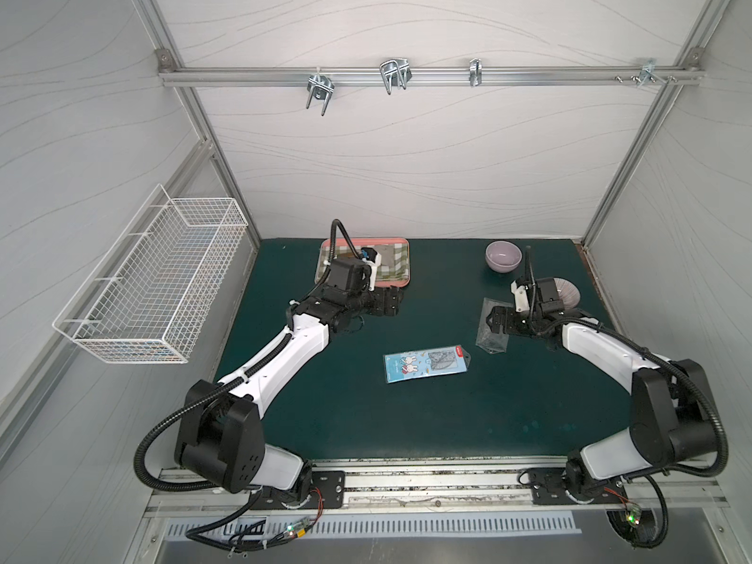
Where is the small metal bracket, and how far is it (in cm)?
(475, 77), 79.4 cm
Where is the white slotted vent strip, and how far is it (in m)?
(316, 525), 0.713 m
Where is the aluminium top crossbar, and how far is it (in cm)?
(168, 76), 78.1 cm
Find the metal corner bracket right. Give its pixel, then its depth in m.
(648, 67), 0.778 m
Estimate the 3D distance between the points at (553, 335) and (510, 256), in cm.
51.0
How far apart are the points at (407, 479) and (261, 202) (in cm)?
91.4
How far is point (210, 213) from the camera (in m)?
0.80
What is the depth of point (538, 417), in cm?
86.5
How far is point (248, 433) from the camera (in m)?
0.42
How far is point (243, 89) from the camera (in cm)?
85.9
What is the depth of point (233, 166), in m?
1.03
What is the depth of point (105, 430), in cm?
62.9
